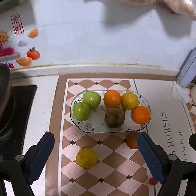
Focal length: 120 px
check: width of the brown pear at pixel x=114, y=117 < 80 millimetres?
Yes.
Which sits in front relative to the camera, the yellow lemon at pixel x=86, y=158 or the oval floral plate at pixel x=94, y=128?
The yellow lemon.
